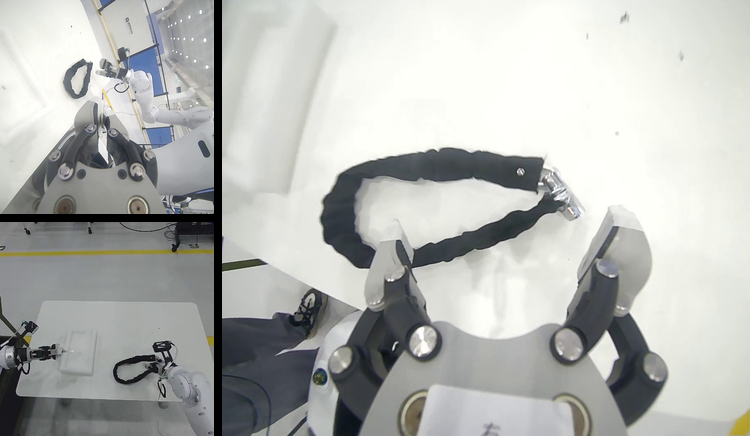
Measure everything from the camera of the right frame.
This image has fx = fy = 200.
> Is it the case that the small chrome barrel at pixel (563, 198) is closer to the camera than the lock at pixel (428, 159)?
yes
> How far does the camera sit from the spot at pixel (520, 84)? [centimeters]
20.5cm
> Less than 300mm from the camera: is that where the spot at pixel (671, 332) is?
yes
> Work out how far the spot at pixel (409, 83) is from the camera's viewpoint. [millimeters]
225mm
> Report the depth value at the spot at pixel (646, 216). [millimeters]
186mm
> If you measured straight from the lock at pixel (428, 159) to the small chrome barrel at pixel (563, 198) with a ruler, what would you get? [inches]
5.2in
